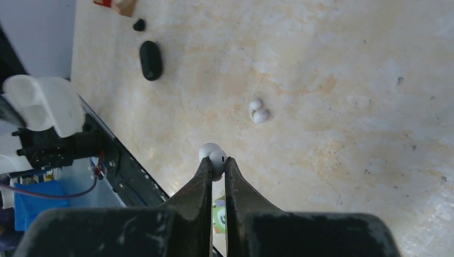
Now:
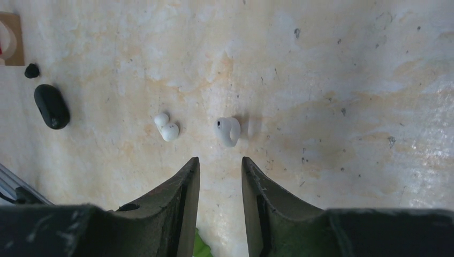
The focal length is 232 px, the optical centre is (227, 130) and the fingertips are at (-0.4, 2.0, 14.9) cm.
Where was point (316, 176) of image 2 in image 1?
[372, 185]
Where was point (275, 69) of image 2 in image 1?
[371, 100]
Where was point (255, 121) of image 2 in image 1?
[337, 131]
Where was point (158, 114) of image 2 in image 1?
[254, 100]
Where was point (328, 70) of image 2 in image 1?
[414, 115]
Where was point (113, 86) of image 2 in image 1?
[216, 63]
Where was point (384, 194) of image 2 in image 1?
[421, 214]
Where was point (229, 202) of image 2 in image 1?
[290, 183]
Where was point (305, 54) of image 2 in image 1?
[400, 98]
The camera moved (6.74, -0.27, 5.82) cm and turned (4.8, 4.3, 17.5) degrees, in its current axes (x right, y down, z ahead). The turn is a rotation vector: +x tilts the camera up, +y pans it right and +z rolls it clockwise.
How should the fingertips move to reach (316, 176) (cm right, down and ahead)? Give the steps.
Match in image 1: (372, 185)
Lens distortion: small
With the camera's turn undone = (372, 185) rotated by (-4.8, -4.3, -17.5) degrees = (363, 160)
Disparity in x = 363 - 316 = 47 px
Pixels from centre = 363 - 227 = 136 px
Depth = (focal length × move right - pixels from centre × move ahead) / disparity = (232 × 6.74 - 136 × 5.82) / 47 = (1563.68 - 791.52) / 47 = 772.16 / 47 = 16.4 cm
Right of the camera = (x - centre x) × depth / focal length = (316 - 227) × 16.4 / 232 = 6.3 cm
Down from the camera = (y - centre y) × depth / focal length = (176 - 130) × 16.4 / 232 = 3.3 cm
From the fingertips = (right, down, depth) - fingertips = (6.3, 3.3, 16.4) - (-0.4, 2.0, 14.9) = (6.7, 1.3, 1.5) cm
Between the fingers? no
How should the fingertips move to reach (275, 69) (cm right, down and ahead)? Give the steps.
Match in image 1: (371, 100)
Lens distortion: small
With the camera's turn undone = (371, 100) rotated by (-4.8, -4.3, -17.5) degrees = (335, 83)
Disparity in x = 335 - 275 = 60 px
Pixels from centre = 335 - 227 = 108 px
Depth = (focal length × move right - pixels from centre × move ahead) / disparity = (232 × 6.74 - 108 × 5.82) / 60 = (1563.68 - 628.56) / 60 = 935.12 / 60 = 15.6 cm
Right of the camera = (x - centre x) × depth / focal length = (275 - 227) × 15.6 / 232 = 3.2 cm
Down from the camera = (y - centre y) × depth / focal length = (69 - 130) × 15.6 / 232 = -4.1 cm
From the fingertips = (right, down, depth) - fingertips = (3.2, -4.1, 15.6) - (-0.4, 2.0, 14.9) = (3.6, -6.1, 0.7) cm
Between the fingers? no
